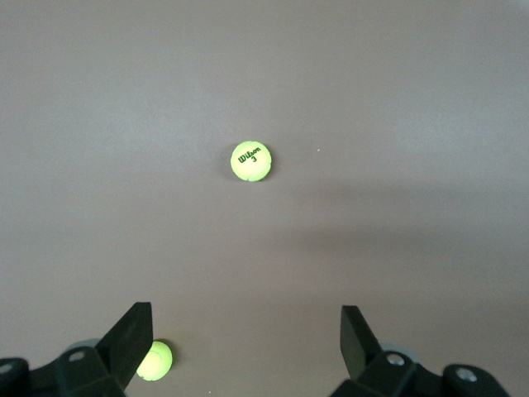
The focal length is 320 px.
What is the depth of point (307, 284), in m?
0.618
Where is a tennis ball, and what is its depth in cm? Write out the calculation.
Location: (250, 157)
Edge pixels: (231, 161), (271, 161)
Span in pixels = 271 - 231 = 40 px
Actual span: about 6.8 cm
Depth = focal length * actual span / span in pixels = 320 * 6.8 / 40 = 54.4 cm
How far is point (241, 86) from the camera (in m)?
0.568
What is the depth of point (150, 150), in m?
0.583
